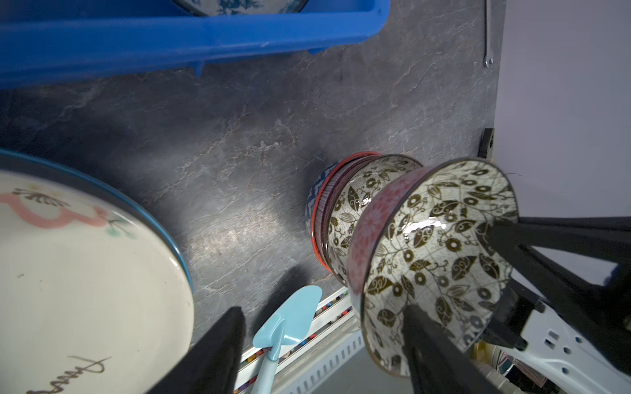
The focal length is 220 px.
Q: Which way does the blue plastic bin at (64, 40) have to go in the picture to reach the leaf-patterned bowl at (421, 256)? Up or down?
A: down
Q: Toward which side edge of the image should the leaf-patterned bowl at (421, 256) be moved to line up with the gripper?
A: left
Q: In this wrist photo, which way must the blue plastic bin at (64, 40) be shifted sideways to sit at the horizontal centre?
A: right
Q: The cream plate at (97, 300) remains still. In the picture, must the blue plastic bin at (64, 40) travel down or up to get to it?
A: down
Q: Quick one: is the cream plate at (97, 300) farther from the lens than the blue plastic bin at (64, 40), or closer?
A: farther
